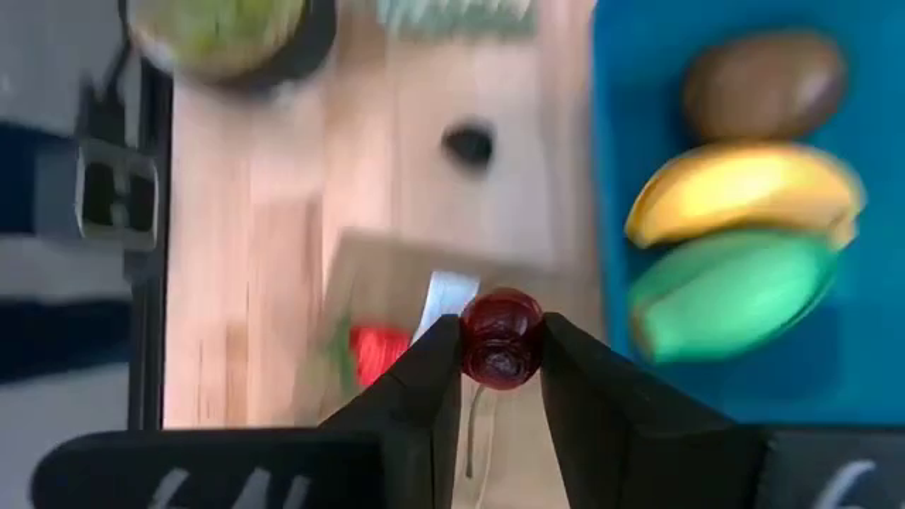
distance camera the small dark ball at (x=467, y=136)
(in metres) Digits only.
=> 0.228
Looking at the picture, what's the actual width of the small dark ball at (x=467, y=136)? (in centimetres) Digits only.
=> 2.5
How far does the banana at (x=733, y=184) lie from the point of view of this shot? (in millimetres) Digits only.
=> 192
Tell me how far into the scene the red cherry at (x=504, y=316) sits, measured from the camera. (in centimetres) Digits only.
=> 9.9
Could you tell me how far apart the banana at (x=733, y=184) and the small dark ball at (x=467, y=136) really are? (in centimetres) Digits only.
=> 12.1
